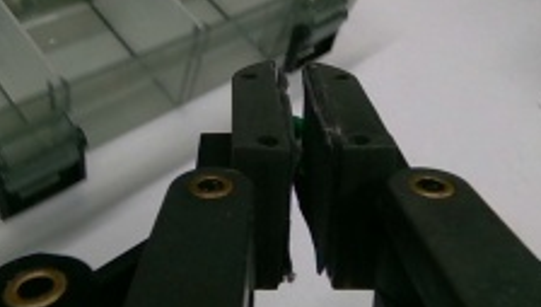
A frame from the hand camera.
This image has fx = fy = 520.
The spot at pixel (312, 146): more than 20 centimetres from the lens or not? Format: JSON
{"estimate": false}
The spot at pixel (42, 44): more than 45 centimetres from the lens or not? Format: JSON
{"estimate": false}
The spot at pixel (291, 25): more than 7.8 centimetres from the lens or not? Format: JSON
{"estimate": true}
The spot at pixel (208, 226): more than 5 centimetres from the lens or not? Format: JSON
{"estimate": true}
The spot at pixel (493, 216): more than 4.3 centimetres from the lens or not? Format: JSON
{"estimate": true}
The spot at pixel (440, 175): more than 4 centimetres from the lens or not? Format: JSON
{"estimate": true}
